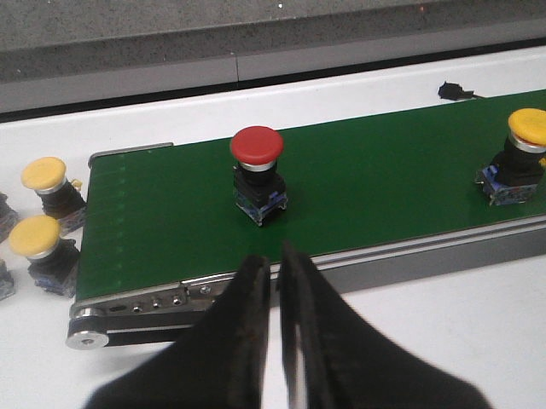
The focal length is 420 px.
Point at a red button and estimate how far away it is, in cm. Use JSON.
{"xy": [257, 145], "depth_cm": 29.3}
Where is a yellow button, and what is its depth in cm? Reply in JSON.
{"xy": [44, 174], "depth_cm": 37.9}
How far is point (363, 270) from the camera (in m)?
0.346
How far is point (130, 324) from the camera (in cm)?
29.6
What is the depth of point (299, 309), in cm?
9.3
